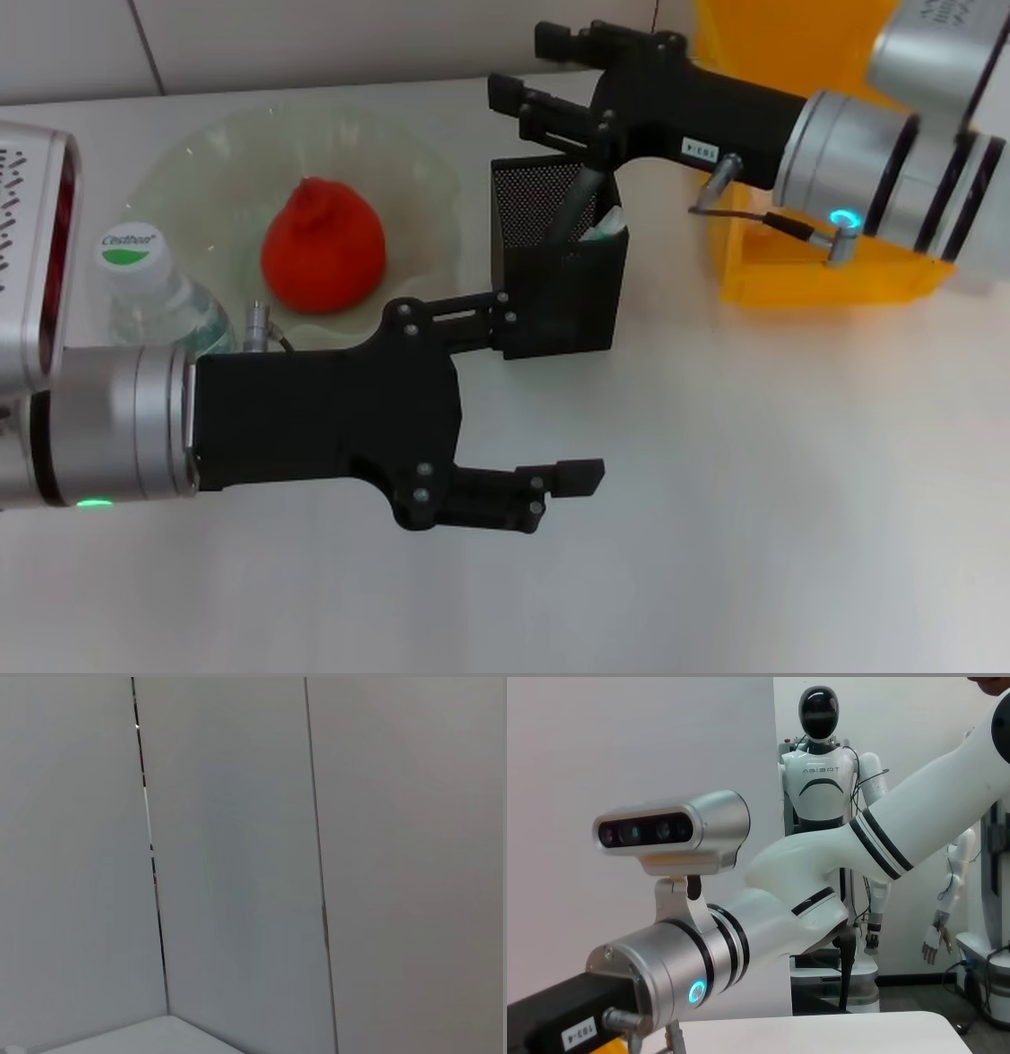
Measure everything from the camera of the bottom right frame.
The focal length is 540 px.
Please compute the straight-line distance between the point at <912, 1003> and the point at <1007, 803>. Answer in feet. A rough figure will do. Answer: 3
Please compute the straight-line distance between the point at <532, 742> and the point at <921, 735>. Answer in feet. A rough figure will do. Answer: 7
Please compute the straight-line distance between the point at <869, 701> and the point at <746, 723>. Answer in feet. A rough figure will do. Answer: 7
